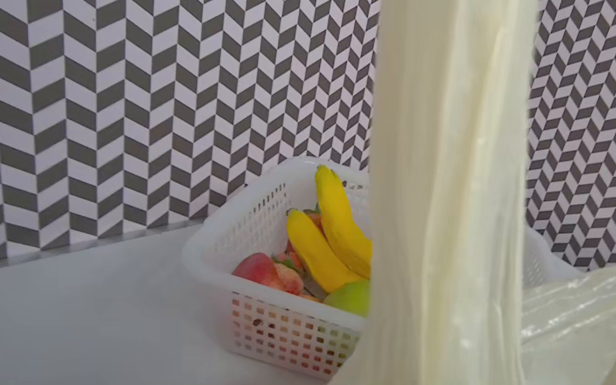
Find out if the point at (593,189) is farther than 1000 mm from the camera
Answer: No
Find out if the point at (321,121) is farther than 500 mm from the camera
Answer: Yes
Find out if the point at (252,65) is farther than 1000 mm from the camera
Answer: No
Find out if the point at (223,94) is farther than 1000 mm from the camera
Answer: No
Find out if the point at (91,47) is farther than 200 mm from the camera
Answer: Yes
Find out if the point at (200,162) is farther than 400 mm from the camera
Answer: Yes
